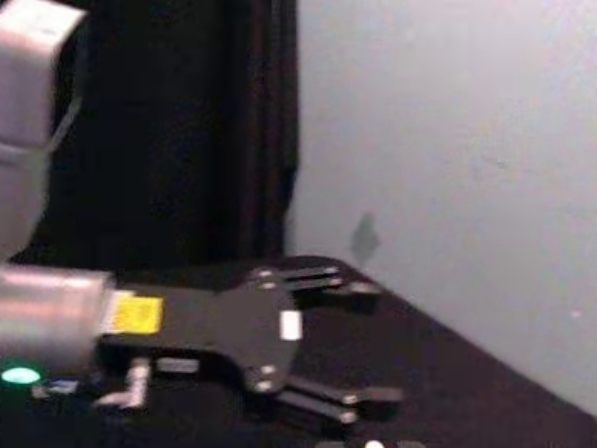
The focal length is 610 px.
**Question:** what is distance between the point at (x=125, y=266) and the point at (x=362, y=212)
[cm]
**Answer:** 37.6 cm

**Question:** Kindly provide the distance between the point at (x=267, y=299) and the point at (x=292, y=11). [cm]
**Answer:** 66.5 cm

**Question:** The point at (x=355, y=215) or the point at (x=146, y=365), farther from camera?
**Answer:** the point at (x=355, y=215)

